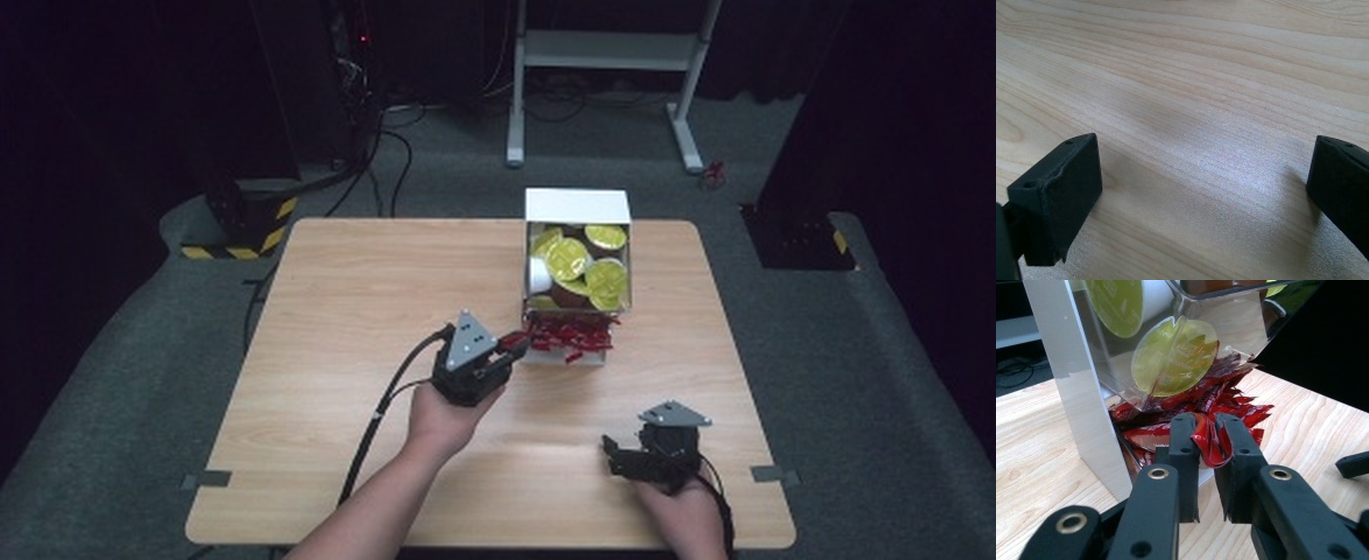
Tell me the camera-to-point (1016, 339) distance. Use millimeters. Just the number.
1466
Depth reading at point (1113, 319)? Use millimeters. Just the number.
128
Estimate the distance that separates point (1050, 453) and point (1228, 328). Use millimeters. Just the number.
259
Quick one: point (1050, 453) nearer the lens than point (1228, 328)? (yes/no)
no
